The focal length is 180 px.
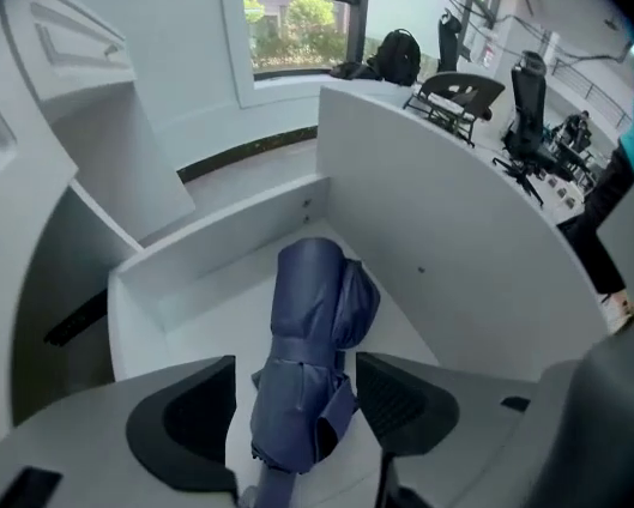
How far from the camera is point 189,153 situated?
835mm

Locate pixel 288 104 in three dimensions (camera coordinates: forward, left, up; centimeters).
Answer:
(93.5, 15.4, 90.7)

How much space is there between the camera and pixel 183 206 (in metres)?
0.747

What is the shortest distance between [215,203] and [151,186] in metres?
0.328

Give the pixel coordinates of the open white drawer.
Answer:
(218, 243)

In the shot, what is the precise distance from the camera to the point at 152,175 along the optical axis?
1.783ft

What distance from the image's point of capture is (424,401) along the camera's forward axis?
37mm

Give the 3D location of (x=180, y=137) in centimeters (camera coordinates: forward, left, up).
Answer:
(73.7, 70.8, 65.0)

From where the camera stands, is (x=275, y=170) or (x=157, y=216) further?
(x=275, y=170)

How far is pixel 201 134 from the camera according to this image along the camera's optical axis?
0.801m

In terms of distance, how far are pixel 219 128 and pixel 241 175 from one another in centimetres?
29.8

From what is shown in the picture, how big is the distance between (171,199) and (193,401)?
94.4 cm

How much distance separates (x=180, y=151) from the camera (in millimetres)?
793

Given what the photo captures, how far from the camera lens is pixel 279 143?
3.576 ft

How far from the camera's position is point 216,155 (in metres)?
0.934

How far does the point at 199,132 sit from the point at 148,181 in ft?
1.452

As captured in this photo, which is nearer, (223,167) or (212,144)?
(212,144)

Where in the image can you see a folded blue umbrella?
(307, 351)

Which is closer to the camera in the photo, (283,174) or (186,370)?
(186,370)
